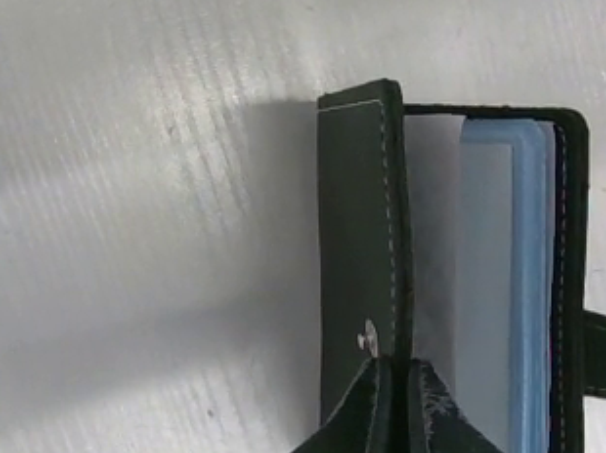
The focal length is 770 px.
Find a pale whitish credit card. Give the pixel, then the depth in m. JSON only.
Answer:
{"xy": [434, 247], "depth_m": 0.154}

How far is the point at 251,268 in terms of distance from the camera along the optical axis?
0.675ft

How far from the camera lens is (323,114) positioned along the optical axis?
0.197 meters

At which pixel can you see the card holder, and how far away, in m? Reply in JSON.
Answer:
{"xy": [360, 225], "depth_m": 0.168}

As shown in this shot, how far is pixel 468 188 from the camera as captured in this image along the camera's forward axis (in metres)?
0.153

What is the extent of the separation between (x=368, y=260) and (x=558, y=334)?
4.2 centimetres

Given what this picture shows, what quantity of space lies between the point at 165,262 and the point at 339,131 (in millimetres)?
56

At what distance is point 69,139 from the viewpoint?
0.192 metres

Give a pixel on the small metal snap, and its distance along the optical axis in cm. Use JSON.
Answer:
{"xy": [370, 330], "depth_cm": 16.6}

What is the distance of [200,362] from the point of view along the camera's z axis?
20.6cm

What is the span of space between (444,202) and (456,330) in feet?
0.086

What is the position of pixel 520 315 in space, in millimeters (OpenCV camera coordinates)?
(43, 18, 151)

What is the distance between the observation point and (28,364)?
195mm

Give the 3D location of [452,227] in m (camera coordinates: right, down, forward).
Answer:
(0.030, 0.000, 0.154)

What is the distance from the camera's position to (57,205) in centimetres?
19.3

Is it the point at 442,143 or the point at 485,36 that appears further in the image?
the point at 485,36

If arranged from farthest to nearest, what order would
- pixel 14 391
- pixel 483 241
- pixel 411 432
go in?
1. pixel 14 391
2. pixel 483 241
3. pixel 411 432

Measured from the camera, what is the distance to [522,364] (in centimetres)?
15.1

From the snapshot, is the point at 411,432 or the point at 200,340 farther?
the point at 200,340

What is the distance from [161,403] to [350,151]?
0.277 feet
